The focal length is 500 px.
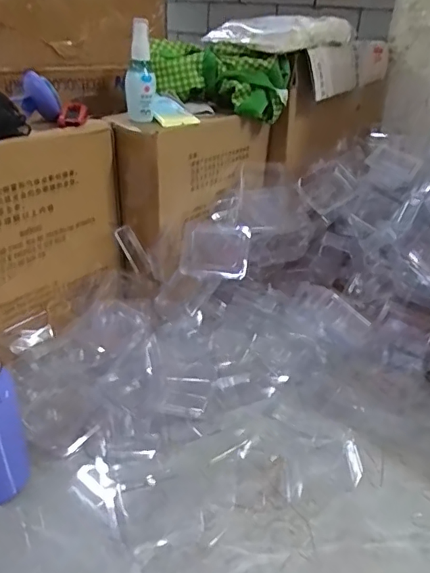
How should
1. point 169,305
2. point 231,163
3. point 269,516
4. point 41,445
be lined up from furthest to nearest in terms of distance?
point 231,163, point 169,305, point 41,445, point 269,516

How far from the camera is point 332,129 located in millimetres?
936

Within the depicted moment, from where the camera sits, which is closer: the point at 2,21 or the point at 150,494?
the point at 150,494

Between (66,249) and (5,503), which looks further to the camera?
(66,249)

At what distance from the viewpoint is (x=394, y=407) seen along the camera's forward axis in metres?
0.59

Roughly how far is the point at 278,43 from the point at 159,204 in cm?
30.4

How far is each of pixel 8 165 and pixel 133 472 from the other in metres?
0.36

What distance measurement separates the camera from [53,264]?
654 millimetres

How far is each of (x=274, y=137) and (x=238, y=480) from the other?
0.58 m

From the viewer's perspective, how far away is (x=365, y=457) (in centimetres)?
52.7

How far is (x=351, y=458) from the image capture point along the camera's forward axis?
0.53 meters

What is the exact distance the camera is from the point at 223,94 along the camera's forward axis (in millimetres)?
778

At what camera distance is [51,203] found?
24.62 inches

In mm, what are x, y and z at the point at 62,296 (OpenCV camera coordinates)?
(-205, 14, 677)

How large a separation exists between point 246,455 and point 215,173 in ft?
1.41

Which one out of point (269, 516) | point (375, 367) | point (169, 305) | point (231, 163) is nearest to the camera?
point (269, 516)

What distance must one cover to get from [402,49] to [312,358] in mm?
726

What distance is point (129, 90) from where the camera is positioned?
2.173 ft

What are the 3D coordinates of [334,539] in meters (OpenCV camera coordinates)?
(0.108, 0.228, 0.440)

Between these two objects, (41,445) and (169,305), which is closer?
(41,445)

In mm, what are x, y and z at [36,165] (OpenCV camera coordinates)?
(-207, -140, 587)

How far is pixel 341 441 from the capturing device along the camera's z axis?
547 mm

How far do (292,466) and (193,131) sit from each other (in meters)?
0.46
